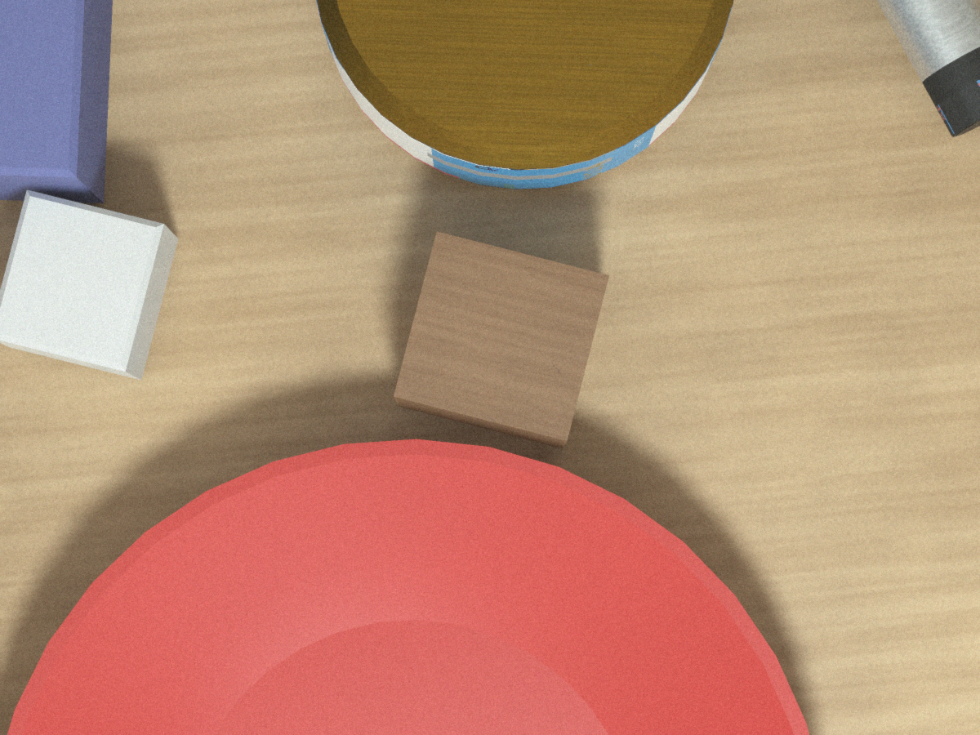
Estimate how far the block @ (x=85, y=284) lies from pixel (x=895, y=462) in the physical scene. In cm, please.
Answer: around 17.1 centimetres
Range to the block @ (x=85, y=284)? In cm, please.
Answer: around 50.2 centimetres
How far does pixel (x=51, y=89) lie from the point of view of this shot? In cm, please.
Answer: around 49.3 centimetres
